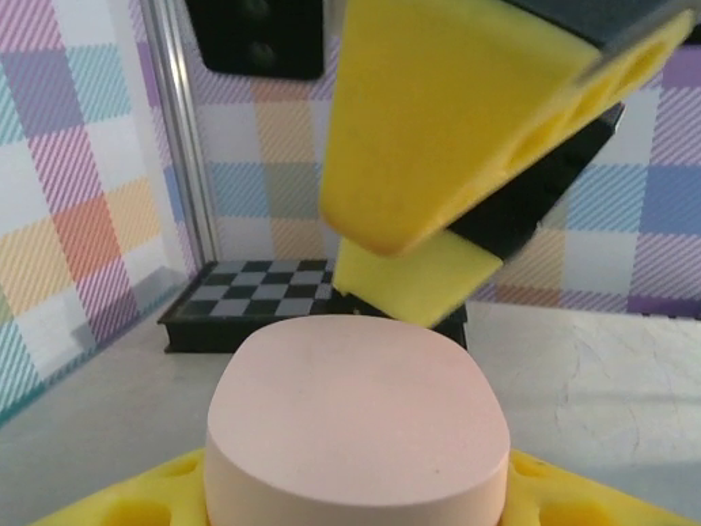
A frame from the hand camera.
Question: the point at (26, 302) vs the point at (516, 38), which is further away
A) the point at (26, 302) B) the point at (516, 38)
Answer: A

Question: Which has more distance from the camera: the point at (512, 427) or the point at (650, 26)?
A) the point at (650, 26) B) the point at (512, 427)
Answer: B

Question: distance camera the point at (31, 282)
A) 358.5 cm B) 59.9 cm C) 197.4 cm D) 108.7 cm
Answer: B

